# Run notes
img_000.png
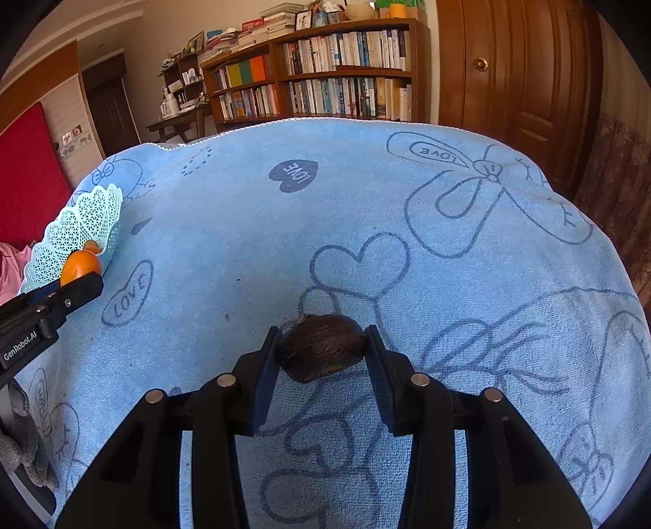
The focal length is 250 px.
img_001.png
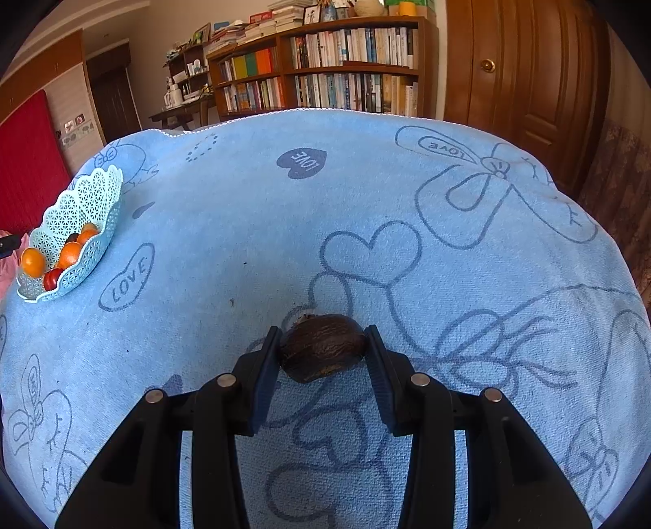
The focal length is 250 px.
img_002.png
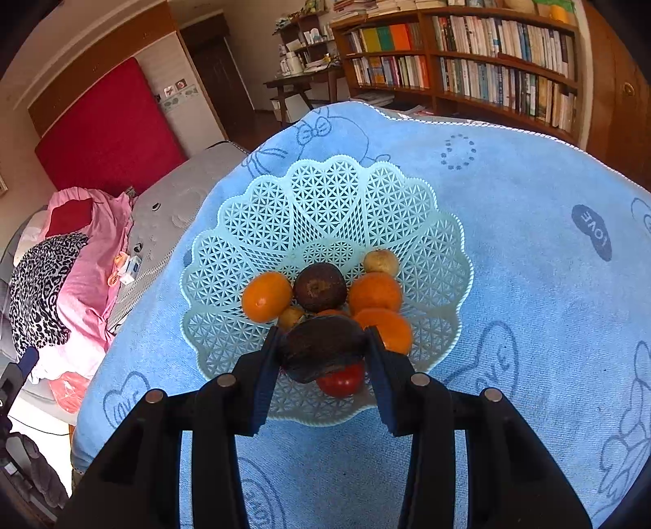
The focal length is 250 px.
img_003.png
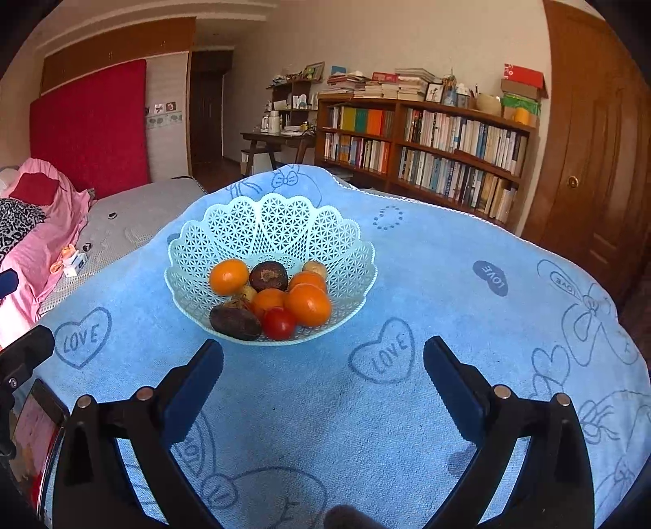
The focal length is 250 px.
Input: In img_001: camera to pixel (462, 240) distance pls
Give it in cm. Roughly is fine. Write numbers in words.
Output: Eighteen centimetres.
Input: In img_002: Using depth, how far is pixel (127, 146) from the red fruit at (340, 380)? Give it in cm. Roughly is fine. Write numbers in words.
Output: Three hundred thirty-three centimetres.
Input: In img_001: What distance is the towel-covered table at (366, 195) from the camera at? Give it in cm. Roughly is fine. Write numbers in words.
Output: Twenty-three centimetres.
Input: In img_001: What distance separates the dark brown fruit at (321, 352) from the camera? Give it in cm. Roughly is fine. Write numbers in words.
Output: Ten centimetres.
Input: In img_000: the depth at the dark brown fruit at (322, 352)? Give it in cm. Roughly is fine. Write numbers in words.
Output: Ten centimetres.
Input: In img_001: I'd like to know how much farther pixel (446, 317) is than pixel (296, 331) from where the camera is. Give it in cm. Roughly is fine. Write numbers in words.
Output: Three centimetres.
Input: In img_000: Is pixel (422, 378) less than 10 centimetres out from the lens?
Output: Yes.
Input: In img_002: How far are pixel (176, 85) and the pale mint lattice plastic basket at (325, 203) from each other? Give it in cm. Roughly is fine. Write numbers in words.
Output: Three hundred sixty-four centimetres.
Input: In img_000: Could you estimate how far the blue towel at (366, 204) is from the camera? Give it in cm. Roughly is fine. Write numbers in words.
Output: Twenty-three centimetres.
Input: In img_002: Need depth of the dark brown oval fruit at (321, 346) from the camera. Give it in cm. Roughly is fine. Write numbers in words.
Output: Ten centimetres.
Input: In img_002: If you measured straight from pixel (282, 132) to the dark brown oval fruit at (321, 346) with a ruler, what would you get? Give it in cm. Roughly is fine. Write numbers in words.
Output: Twenty-six centimetres.
